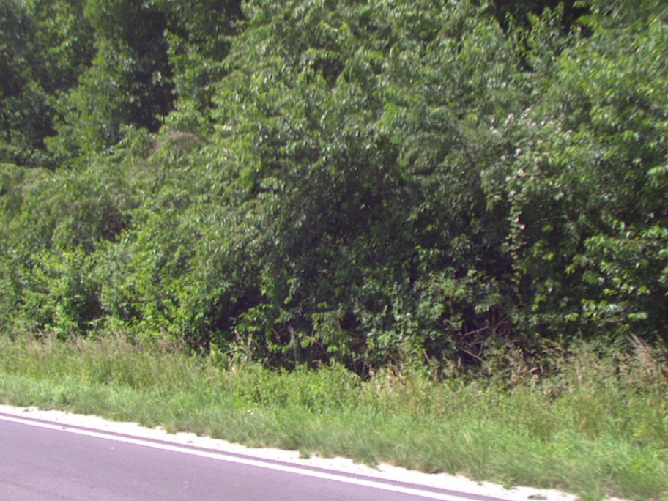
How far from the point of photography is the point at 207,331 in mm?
14023

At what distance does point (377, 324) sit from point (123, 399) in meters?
5.76

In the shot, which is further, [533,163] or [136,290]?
[136,290]

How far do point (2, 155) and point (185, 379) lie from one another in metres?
31.8

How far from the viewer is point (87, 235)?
2053cm

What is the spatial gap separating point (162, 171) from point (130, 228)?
1.72 meters

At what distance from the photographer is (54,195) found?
723 inches

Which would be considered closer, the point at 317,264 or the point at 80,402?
the point at 80,402

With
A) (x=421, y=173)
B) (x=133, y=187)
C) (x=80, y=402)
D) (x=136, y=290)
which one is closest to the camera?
(x=80, y=402)

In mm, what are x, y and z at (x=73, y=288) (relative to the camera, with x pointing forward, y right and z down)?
(16992, -6286, 868)

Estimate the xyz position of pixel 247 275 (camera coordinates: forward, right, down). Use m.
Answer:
(14.42, -1.74, 0.47)

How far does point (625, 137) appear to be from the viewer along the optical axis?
9278mm

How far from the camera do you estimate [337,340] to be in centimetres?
1217

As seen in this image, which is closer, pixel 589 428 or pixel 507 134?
pixel 589 428

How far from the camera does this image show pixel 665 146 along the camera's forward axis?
9.55m

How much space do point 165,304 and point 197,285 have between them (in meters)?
0.85

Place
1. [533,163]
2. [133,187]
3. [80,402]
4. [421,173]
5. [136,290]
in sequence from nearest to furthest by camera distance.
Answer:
[80,402] < [533,163] < [421,173] < [136,290] < [133,187]

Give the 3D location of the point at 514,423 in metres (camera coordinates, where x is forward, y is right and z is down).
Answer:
(8.24, 1.96, 1.86)

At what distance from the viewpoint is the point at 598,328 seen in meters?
10.9

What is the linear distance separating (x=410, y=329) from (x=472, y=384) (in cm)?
241

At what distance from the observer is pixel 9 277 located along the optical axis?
823 inches

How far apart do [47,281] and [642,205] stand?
42.8ft

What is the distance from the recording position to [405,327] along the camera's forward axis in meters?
11.8
